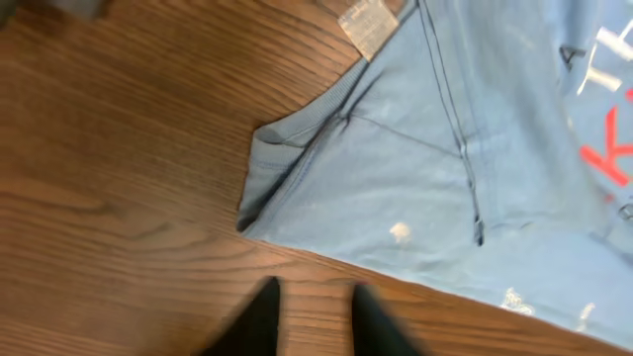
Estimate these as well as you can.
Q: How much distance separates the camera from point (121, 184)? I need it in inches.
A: 8.0 inches from the camera.
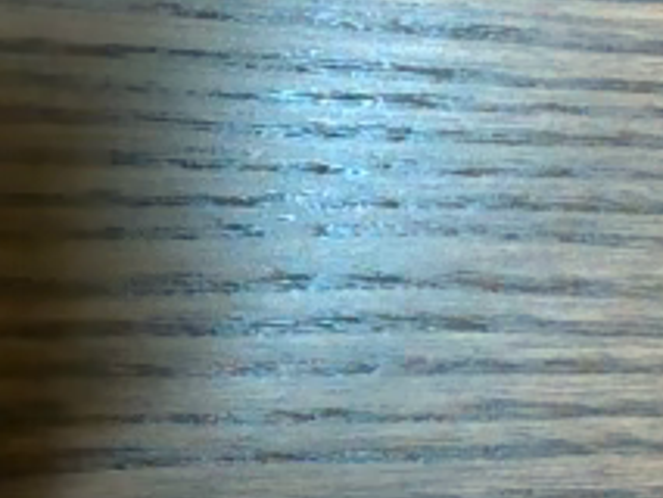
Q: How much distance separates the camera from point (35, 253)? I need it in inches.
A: 3.6 inches from the camera.
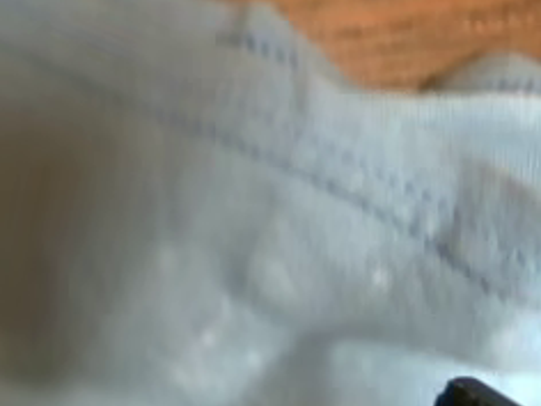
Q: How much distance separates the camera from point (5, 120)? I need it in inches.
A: 4.8 inches from the camera.
